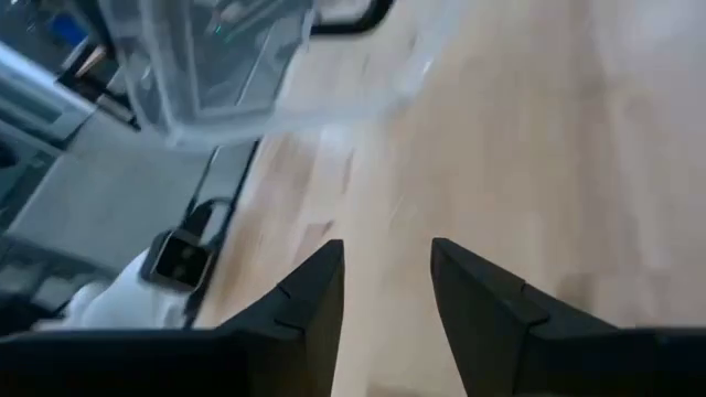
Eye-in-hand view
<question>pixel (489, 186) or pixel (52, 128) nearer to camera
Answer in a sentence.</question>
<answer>The closer one is pixel (489, 186).</answer>
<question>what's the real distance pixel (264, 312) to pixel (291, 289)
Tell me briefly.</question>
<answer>Straight line: 0.9 centimetres.</answer>
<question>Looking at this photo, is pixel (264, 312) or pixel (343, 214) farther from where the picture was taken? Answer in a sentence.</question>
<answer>The farther one is pixel (343, 214).</answer>
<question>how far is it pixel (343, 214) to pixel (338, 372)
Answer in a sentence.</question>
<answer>I get 10.7 centimetres.</answer>
